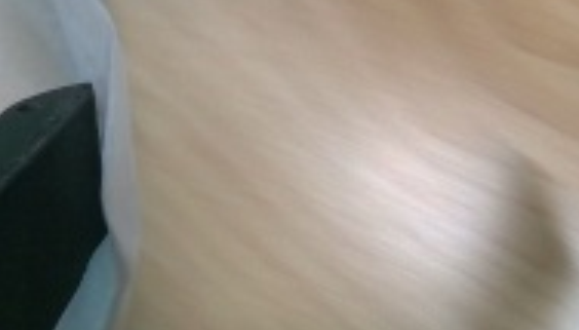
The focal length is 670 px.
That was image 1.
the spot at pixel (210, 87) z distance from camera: 0.12 metres
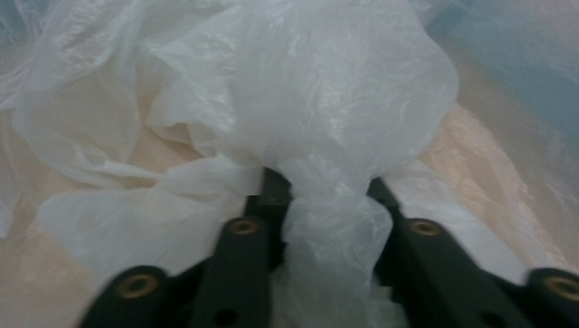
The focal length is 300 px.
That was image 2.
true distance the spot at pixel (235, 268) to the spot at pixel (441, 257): 0.04 metres
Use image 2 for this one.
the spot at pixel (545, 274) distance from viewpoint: 0.06 metres
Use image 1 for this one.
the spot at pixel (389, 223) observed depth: 0.12 metres
